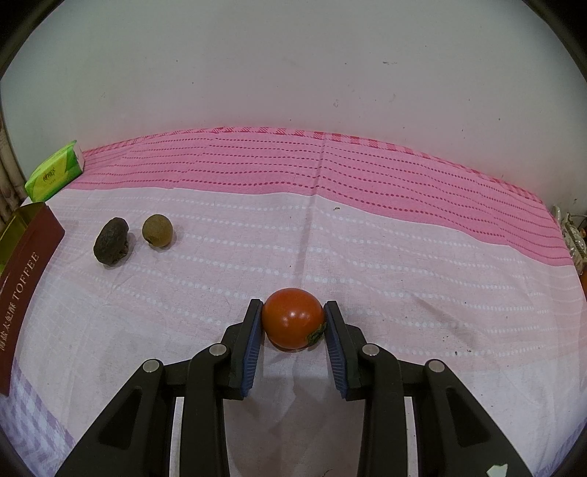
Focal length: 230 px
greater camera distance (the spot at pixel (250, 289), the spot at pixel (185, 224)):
The spot at pixel (185, 224)
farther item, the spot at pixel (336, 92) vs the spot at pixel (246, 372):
The spot at pixel (336, 92)
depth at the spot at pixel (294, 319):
98 millimetres
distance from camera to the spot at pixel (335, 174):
216 millimetres
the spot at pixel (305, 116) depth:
273 millimetres
